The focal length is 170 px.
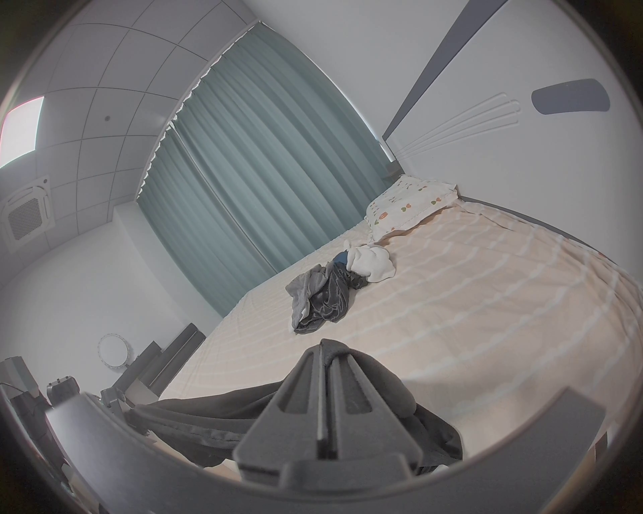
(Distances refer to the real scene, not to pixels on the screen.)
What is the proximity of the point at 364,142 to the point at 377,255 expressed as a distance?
4.446 ft

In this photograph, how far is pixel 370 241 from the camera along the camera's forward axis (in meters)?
0.771

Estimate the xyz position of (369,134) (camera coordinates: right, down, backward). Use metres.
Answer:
(0.444, -1.112, -1.348)

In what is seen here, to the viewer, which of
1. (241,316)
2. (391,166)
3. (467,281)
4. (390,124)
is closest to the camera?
(467,281)

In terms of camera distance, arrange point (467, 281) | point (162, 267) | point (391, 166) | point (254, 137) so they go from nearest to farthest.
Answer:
point (467, 281)
point (391, 166)
point (254, 137)
point (162, 267)

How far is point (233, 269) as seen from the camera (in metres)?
2.271

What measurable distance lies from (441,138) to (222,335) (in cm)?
162.6

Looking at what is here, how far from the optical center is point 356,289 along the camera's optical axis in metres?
0.585

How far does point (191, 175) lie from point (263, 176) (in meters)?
1.070

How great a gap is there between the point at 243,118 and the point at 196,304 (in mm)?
2815

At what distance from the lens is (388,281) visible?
1.668 ft

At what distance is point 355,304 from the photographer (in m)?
0.525

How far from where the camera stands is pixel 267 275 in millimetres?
2177

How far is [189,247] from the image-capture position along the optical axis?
226.2 cm

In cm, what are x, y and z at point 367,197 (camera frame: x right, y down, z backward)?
(45.4, -57.6, -159.4)

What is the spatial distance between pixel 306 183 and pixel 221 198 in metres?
1.069

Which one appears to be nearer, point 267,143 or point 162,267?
point 267,143

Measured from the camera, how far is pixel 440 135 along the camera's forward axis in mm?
431

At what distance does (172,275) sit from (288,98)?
9.899 feet

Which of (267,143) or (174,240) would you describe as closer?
(267,143)

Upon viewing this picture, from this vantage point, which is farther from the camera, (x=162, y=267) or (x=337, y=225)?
(x=162, y=267)

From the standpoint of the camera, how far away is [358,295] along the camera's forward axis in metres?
0.550

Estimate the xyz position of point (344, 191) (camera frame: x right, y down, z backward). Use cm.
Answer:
(22.4, -62.9, -160.3)
